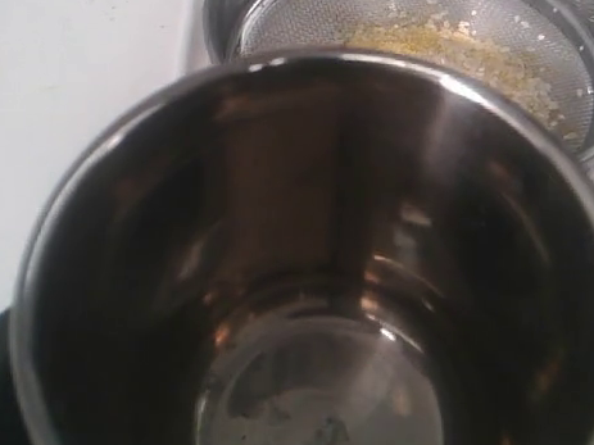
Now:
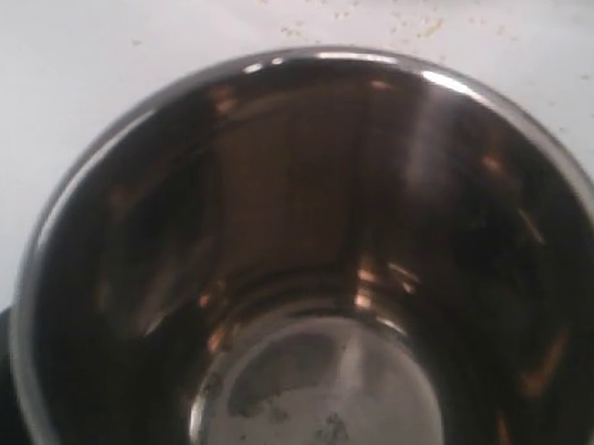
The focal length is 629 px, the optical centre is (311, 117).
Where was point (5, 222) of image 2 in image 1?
out of view
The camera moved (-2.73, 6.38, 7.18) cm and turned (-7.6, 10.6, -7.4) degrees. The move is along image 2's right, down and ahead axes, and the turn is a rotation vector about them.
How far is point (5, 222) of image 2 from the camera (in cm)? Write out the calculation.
Match in image 1: out of view, so can't triangulate
Estimated depth: about 16.1 cm
